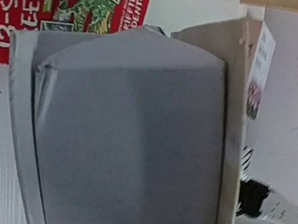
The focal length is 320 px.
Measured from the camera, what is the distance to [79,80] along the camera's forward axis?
0.056 meters

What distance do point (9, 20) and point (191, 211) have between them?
222 mm

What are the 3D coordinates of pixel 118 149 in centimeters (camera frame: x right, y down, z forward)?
(-0.6, 0.7, 5.9)

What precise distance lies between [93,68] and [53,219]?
0.033 meters

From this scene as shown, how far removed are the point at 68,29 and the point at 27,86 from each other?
0.792 ft

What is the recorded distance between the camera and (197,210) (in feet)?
0.208

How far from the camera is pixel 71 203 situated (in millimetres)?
62

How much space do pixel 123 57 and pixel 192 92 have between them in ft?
0.046

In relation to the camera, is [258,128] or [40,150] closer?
[40,150]

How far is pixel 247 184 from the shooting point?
30.37 inches

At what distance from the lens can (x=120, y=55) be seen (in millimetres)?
56

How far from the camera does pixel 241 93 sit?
0.058 meters

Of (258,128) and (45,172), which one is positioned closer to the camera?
(45,172)

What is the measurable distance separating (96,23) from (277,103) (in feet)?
2.406

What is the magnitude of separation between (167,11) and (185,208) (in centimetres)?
40.2

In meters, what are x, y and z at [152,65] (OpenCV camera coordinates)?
(0.001, -0.008, 0.056)

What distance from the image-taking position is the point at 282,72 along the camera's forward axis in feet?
2.855

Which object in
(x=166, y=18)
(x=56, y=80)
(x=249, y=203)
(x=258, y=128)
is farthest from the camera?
(x=258, y=128)

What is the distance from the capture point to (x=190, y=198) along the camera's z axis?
63mm

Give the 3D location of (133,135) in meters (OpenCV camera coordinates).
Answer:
(-0.003, 0.004, 0.059)

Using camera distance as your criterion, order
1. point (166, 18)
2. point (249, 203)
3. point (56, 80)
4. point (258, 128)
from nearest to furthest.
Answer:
point (56, 80) → point (166, 18) → point (249, 203) → point (258, 128)

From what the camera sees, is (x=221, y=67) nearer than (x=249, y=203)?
Yes

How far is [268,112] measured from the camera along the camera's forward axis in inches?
36.06
